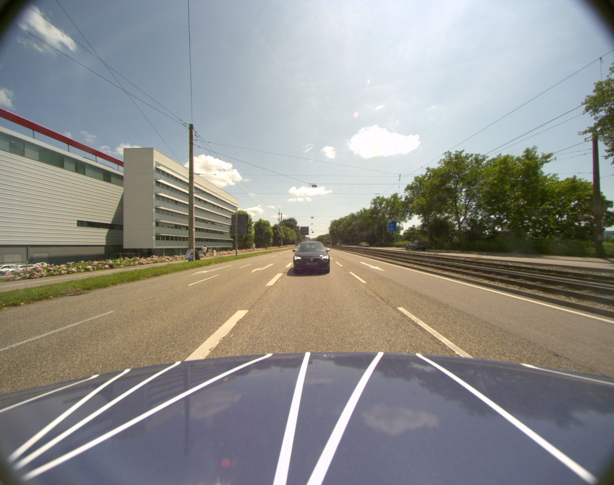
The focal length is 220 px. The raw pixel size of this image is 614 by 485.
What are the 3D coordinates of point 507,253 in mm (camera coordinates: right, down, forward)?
(23564, 1076, 25426)

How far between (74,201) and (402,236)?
87.5m

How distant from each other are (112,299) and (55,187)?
211ft

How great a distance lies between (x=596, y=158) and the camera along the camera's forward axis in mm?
19222

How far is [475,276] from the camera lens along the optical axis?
10338 mm

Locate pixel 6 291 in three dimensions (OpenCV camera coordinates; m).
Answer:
(-11.35, 1.75, 8.11)

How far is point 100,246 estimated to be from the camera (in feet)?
186

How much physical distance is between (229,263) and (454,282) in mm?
17087

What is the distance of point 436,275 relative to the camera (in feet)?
31.6

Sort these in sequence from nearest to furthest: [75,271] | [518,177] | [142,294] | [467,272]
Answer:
[142,294] → [467,272] → [75,271] → [518,177]

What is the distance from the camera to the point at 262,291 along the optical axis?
751cm

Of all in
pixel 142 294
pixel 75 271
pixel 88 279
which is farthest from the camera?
pixel 75 271

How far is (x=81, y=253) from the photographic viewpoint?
2054 inches

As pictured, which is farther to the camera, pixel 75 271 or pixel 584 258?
pixel 584 258

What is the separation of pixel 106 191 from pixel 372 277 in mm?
76617

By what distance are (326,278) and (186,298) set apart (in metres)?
5.66

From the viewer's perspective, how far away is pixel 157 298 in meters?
7.17

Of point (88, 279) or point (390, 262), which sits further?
point (390, 262)

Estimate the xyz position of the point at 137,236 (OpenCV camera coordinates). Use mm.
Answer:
(-42099, -1986, 53028)

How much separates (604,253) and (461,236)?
695 inches

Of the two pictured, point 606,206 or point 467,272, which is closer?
point 467,272

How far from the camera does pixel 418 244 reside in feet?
114

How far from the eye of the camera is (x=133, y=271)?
1366 centimetres
